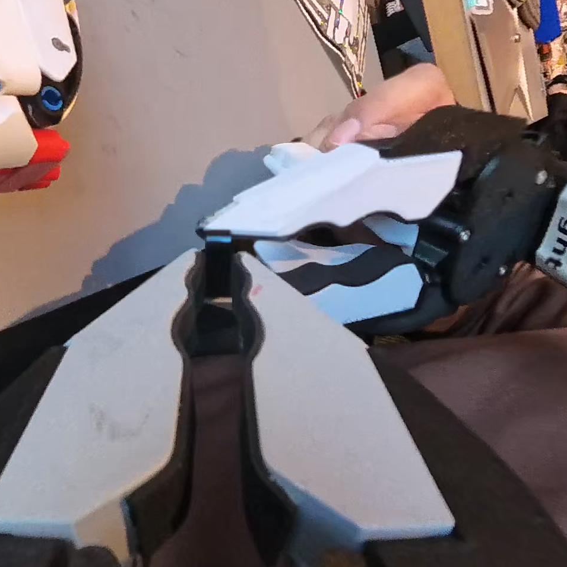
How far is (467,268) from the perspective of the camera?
0.717 ft

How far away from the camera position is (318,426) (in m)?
0.08

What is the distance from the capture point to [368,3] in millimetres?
502

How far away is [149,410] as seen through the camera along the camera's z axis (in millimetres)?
78

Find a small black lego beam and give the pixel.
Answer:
(215, 274)

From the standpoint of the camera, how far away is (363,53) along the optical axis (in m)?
0.46

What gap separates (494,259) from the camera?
228 millimetres

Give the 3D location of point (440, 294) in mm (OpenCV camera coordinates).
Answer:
(68, 6, 225)

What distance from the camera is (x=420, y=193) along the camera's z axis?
7.29 inches

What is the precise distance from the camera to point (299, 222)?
0.16 m
